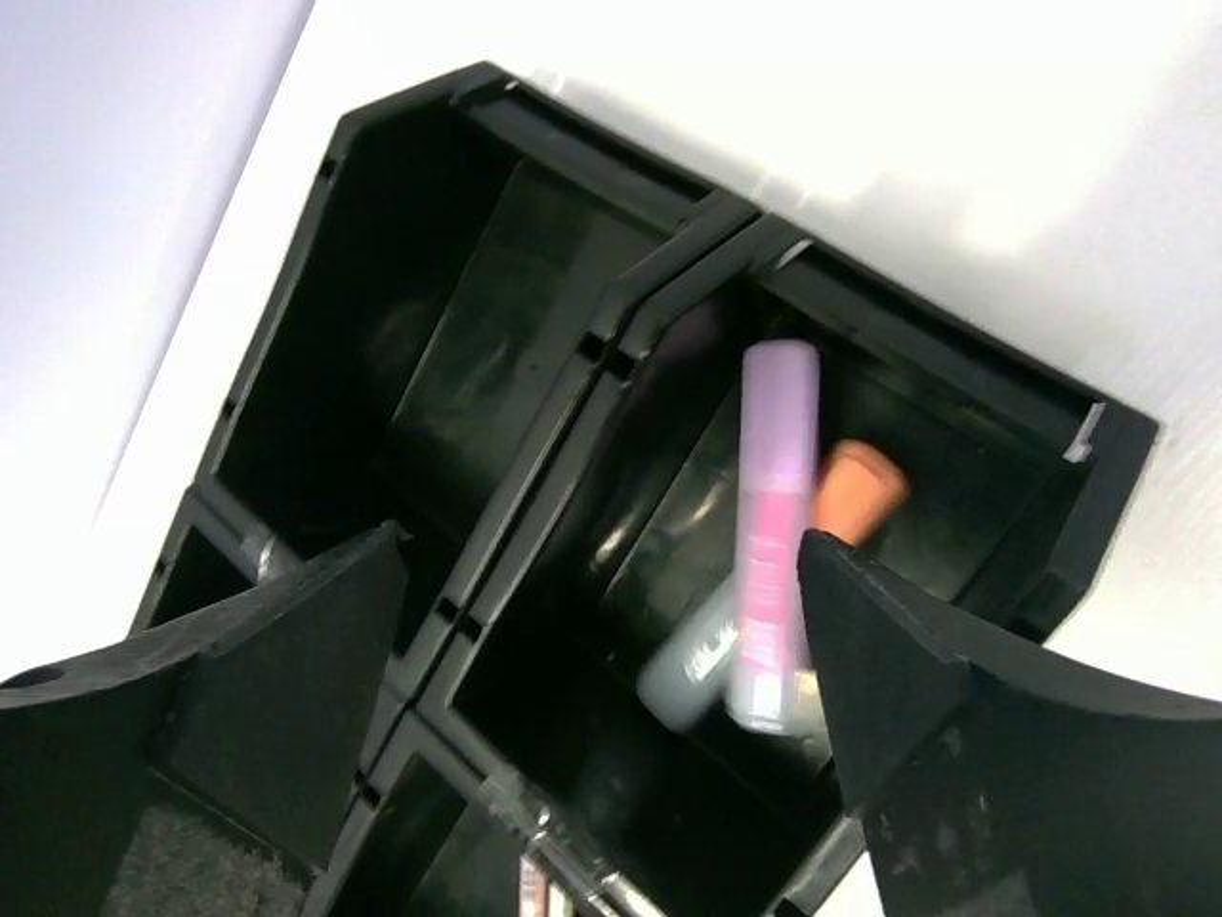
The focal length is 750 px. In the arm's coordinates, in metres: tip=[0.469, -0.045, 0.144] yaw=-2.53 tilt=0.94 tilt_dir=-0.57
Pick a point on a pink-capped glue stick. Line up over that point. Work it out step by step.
Pink-capped glue stick: pixel (778, 440)
Where the gripper would land: (746, 510)
Gap right in the image ≈ 0.009 m
Gap up in the image ≈ 0.022 m
Image right, in the arm's axes = (cos(yaw), sin(yaw)) = (cos(-2.53), sin(-2.53)) = (-0.819, -0.574)
Image up, in the arm's axes = (-sin(yaw), cos(yaw)) = (0.574, -0.819)
Move = gap right × image right + gap up × image up = 0.009 × (-0.819, -0.574) + 0.022 × (0.574, -0.819) = (0.005, -0.023) m
Target = tip + move = (0.469, -0.045) + (0.005, -0.023) = (0.474, -0.068) m
Distance to move = √(0.005² + (-0.023)²) = 0.024 m
Lined up before moving (within 0.02 m)? 0.024 ≥ 0.02, so no
